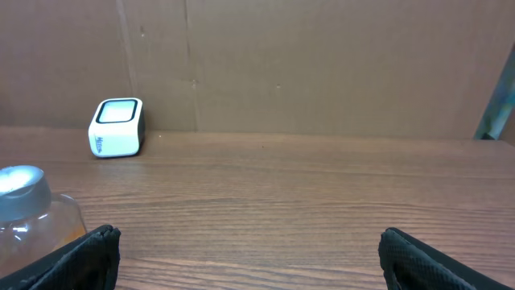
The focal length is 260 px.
What advance is still needed to bring the fingertips level with the silver cap?
Options: 1.3 in | 2.5 in
2.5 in
Operator check: the silver cap left or right of TCP?
Options: right | left
left
